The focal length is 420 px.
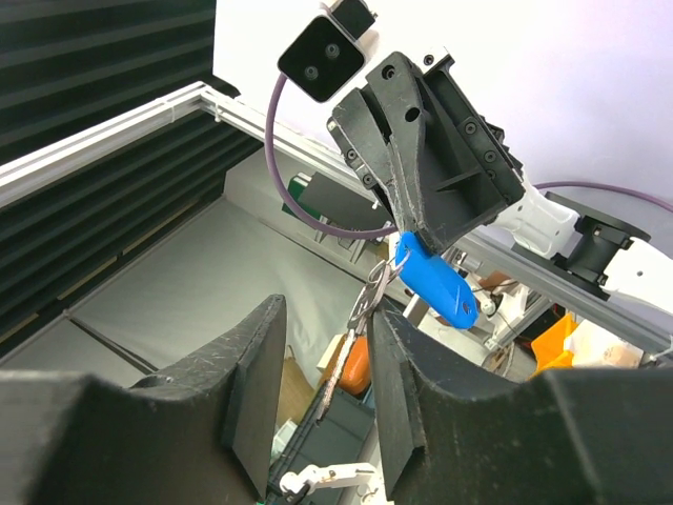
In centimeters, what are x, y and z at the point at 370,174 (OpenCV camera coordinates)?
(2.0, -4.2, 22.8)

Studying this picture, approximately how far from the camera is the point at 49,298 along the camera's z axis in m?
2.616

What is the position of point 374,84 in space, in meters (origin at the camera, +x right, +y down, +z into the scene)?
(0.022, -0.089, 0.221)

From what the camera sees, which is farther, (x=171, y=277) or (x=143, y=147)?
(x=171, y=277)

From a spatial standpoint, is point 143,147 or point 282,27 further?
point 143,147

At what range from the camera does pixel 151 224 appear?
3172 mm

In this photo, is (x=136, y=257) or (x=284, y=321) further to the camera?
(x=136, y=257)

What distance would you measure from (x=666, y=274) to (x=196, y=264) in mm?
3047

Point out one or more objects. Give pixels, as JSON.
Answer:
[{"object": "blue keyring", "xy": [437, 285]}]

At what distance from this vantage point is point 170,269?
3.056 meters

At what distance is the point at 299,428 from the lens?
2069 millimetres

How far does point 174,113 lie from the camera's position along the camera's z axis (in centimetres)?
68.2

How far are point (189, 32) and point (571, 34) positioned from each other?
2.519 m

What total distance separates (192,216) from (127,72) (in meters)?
1.401

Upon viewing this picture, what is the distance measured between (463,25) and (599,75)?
0.175 metres

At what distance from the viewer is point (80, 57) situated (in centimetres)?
196.2

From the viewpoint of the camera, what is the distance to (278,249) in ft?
11.060

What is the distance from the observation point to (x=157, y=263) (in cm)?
306.7
